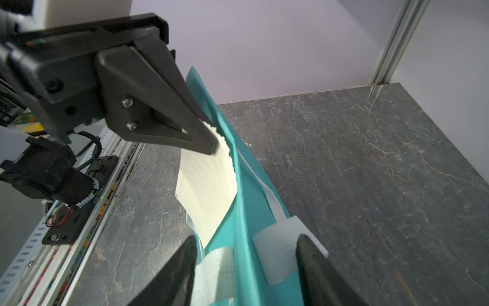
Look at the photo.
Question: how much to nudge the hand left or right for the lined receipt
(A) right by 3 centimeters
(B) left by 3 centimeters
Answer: B

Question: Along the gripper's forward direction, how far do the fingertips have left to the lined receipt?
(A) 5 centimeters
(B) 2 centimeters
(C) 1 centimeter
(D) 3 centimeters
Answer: A

